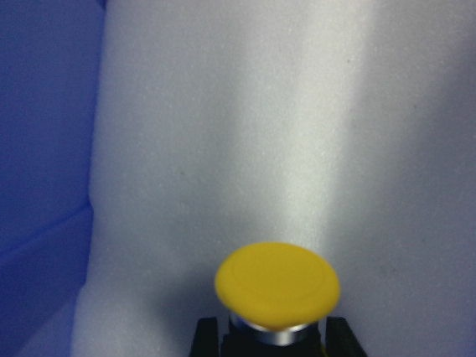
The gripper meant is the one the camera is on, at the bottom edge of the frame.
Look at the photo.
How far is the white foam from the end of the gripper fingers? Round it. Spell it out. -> nine centimetres
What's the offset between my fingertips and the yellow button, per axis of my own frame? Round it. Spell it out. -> right: zero centimetres, then up: three centimetres, then back: two centimetres
